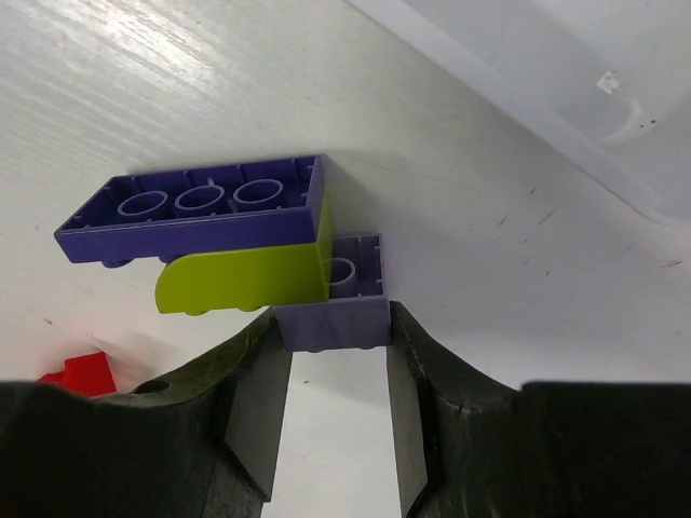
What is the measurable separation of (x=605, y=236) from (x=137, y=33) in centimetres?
15.1

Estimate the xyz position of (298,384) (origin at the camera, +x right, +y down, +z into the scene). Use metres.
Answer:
(-0.024, 0.057, 0.187)

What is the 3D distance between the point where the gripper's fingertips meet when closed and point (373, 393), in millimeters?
60

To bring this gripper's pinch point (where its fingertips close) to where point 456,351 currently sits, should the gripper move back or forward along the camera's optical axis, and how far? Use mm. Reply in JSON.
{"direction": "forward", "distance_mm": 23}

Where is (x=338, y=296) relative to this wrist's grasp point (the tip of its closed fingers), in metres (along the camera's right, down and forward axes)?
(0.001, -0.007, -0.030)

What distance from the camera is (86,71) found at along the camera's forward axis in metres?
0.113

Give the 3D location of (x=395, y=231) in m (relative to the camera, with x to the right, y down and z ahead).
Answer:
(0.014, -0.008, 0.140)

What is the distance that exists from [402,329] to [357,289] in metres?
0.020

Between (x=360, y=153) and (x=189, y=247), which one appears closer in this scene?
(x=189, y=247)

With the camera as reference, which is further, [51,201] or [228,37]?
[51,201]

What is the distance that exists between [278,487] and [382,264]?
0.595ft

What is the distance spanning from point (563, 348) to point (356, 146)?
0.118m

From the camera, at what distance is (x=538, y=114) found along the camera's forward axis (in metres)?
0.115

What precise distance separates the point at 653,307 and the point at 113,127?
0.633 ft

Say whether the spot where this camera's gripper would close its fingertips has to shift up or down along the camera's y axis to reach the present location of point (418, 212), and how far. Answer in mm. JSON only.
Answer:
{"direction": "up", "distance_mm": 33}

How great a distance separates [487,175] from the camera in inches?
5.04

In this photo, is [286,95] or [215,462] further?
[286,95]

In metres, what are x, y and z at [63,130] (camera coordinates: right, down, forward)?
(-0.085, -0.037, 0.123)

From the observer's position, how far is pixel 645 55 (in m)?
0.106

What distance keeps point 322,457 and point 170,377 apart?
6.40 inches

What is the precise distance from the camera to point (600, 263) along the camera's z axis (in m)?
0.146

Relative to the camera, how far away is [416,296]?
156mm

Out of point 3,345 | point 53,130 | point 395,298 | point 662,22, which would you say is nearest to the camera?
point 662,22

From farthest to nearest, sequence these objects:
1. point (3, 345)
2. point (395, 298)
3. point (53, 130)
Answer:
1. point (3, 345)
2. point (395, 298)
3. point (53, 130)

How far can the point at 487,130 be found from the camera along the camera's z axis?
120mm

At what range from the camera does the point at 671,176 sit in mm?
126

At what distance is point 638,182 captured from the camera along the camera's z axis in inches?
4.99
